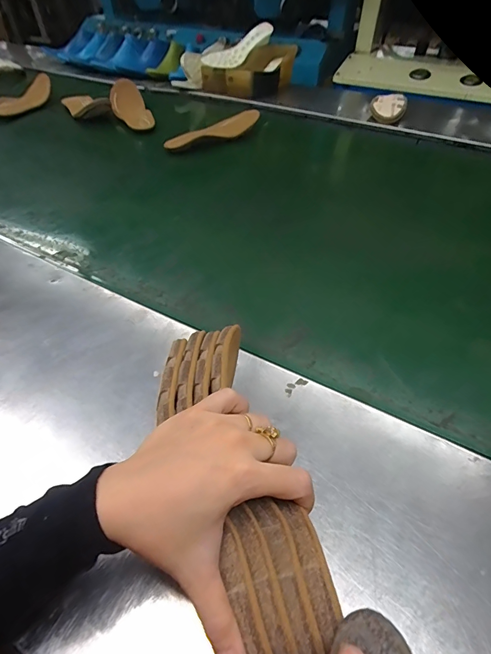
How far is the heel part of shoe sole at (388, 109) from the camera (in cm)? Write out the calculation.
Edge pixels: (369, 108), (406, 108)
Real span ≈ 9.5 cm
Apparent span = 406 - 369 = 37 px
Focal length ≈ 360 px
Depth = focal length · real span / apparent span = 360 · 9.5 / 37 = 92.4 cm
